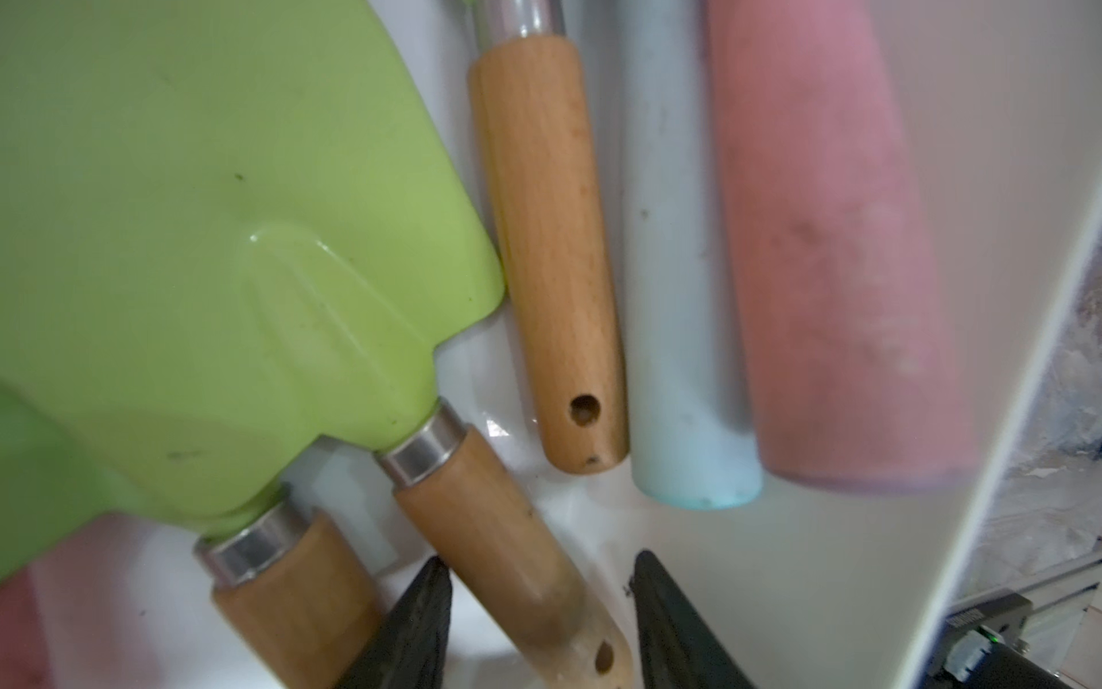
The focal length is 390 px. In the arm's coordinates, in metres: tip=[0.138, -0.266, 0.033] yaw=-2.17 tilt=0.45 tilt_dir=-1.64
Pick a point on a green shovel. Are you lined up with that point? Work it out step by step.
Green shovel: at (506, 537)
Spot straight below the gripper: (541, 570)
Gap right in the picture ≈ -0.010 m
Gap up in the picture ≈ 0.014 m
Picture right, in the arm's axes = (cos(yaw), sin(yaw)) = (cos(-2.17), sin(-2.17)) = (-0.564, -0.826)
Picture up, in the arm's axes = (-sin(yaw), cos(yaw)) = (0.826, -0.564)
Move = gap right × picture right + gap up × picture up = -0.010 × (-0.564, -0.826) + 0.014 × (0.826, -0.564) = (0.017, 0.000) m
New position = tip + move = (0.138, -0.266) + (0.017, 0.000) = (0.155, -0.266) m
Distance to move = √(0.017² + 0.000²) = 0.017 m
Lined up (within 0.02 m)? 0.017 < 0.02, so yes
